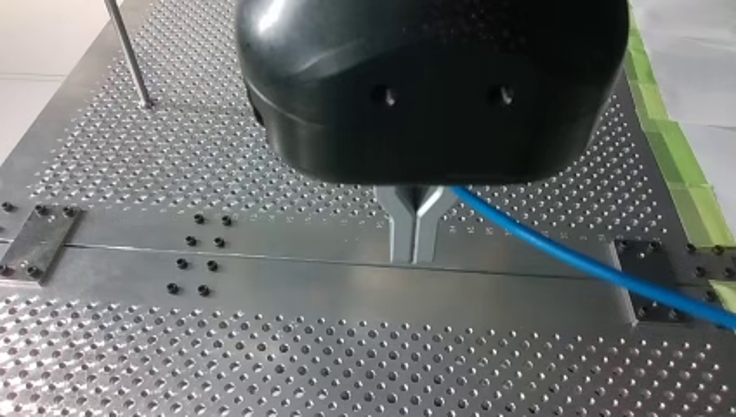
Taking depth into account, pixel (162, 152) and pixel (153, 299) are 8.4 inches apart.
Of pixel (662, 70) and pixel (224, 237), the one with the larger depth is pixel (662, 70).
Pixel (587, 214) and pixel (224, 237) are 15.8 inches apart.
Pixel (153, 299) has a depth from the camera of 20.1 inches.
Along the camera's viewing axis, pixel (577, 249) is 22.1 inches out.
